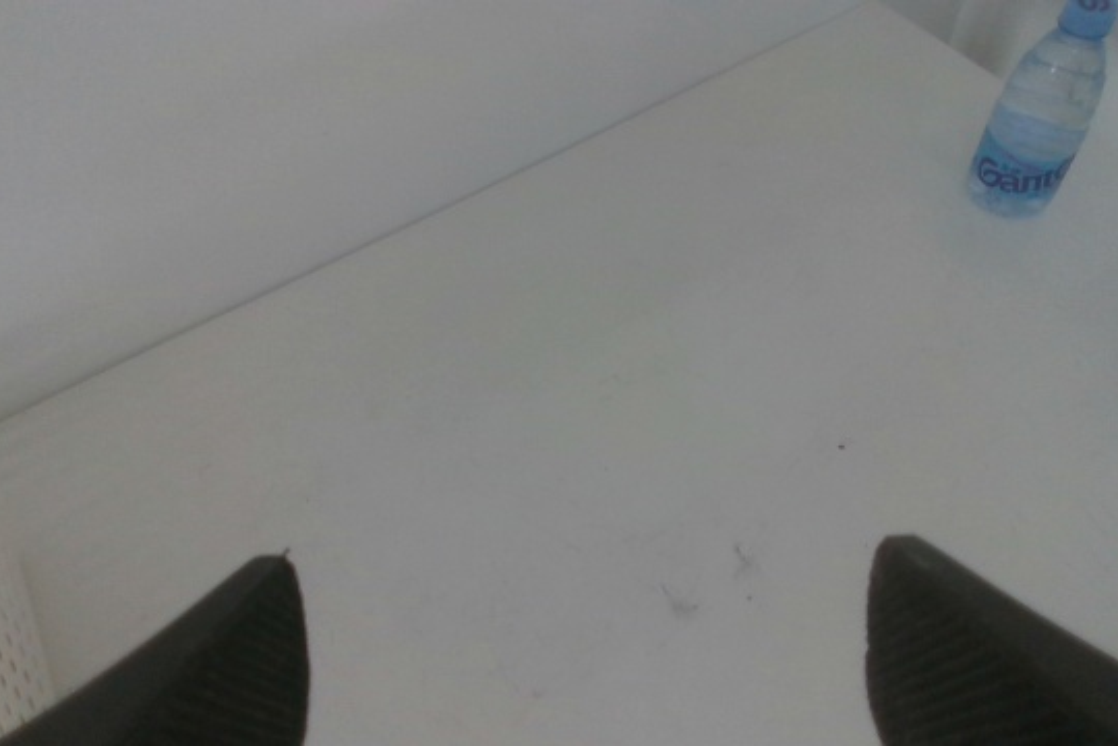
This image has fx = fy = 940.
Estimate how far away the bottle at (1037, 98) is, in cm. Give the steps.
Real size ≈ 5.9 cm
Opposite edges: (1007, 84), (1088, 122)
Size in the image = √((1088 - 1007)² + (122 - 84)²) = 89 px
Distance = focal length × real size / size in the image = 940 × 5.9 / 89 = 62.3 cm
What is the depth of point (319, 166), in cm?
65.8
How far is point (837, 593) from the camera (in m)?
0.553
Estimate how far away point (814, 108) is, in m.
0.800
